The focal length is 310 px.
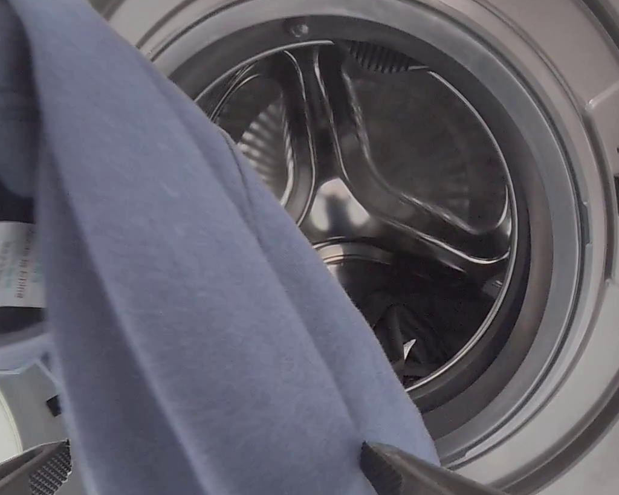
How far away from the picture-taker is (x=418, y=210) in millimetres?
429

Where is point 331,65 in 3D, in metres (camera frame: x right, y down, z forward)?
(0.041, -0.246, 0.414)

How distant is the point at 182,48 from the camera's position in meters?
0.152

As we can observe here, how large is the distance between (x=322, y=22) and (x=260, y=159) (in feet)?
1.077

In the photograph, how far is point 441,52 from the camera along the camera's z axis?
0.447ft

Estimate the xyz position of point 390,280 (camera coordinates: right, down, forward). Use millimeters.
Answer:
(115, 44, 455)

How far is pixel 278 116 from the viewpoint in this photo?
17.48 inches

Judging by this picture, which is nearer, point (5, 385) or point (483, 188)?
point (5, 385)

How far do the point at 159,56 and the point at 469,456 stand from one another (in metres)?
0.312

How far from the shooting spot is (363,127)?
0.416 m

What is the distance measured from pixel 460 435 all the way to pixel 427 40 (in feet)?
0.707

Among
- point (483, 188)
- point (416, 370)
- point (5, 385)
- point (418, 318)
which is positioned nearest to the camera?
point (5, 385)

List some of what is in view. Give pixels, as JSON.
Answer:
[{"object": "cloth", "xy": [208, 367]}]

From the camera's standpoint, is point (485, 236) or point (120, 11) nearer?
point (120, 11)

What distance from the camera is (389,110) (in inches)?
16.22

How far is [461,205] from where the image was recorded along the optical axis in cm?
42.6

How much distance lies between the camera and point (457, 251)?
44.0cm

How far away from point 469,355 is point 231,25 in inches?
10.49
